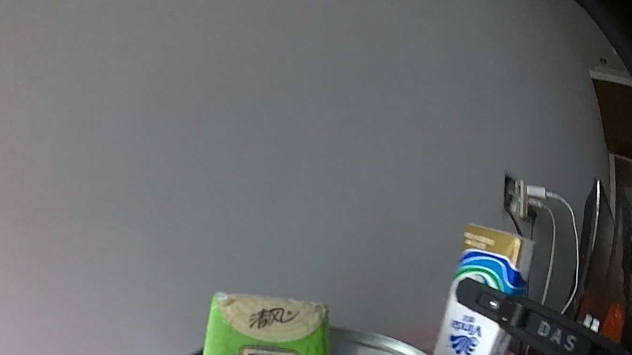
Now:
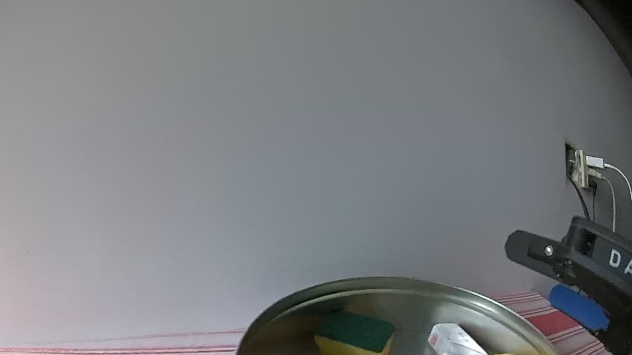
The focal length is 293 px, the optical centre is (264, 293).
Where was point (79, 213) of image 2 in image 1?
[9, 256]
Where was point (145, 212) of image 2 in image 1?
[71, 262]
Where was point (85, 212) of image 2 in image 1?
[15, 256]
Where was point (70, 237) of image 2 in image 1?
[1, 279]
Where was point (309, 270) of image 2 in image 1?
hidden
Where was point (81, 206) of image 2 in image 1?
[11, 250]
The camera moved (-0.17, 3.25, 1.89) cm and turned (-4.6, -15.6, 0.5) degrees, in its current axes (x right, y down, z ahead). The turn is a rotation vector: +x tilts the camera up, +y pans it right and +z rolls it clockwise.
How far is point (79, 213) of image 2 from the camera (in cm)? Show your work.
Same point in image 1: (9, 256)
Lens distortion: too large to triangulate
Estimated depth ~ 28.3 cm
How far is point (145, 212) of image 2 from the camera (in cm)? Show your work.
Same point in image 1: (71, 262)
Lens distortion: too large to triangulate
Estimated depth ~ 29.3 cm
